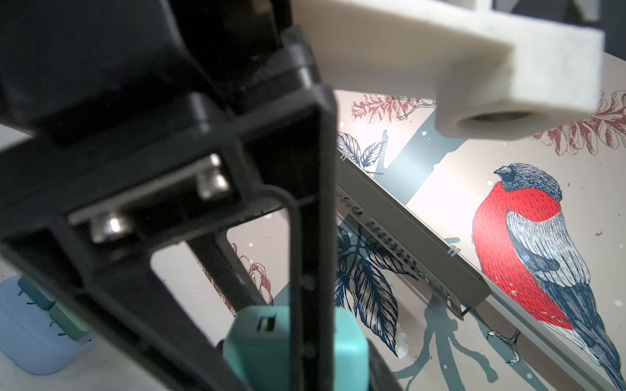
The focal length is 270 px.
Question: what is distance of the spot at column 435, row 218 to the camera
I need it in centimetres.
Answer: approx. 60.8 cm

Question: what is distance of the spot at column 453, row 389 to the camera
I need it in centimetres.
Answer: approx. 52.7 cm

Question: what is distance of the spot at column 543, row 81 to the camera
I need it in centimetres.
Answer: approx. 7.2 cm

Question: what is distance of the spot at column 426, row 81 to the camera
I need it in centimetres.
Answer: approx. 9.0 cm

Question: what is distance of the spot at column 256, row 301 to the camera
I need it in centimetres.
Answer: approx. 10.7 cm

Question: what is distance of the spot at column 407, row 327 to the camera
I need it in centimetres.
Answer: approx. 56.8 cm

